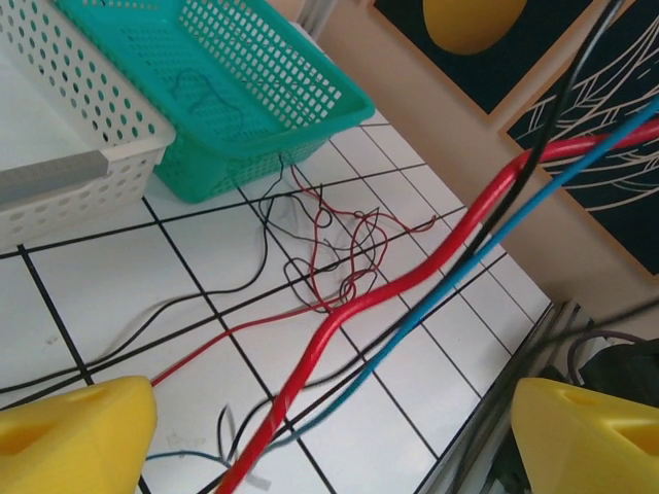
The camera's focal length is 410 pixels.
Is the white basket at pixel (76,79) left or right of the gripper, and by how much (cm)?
Looks like 21.4 cm to the left.

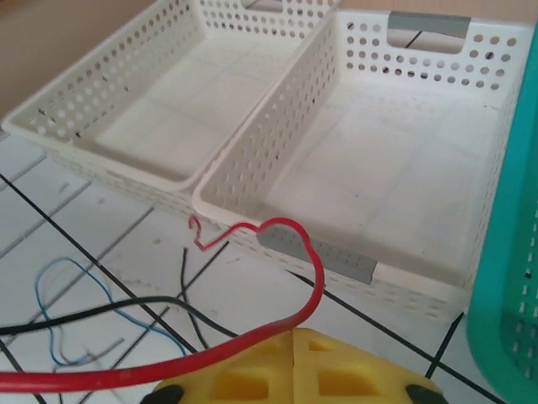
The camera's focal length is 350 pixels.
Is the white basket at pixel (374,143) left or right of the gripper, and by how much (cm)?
Looks like 9.1 cm to the right.

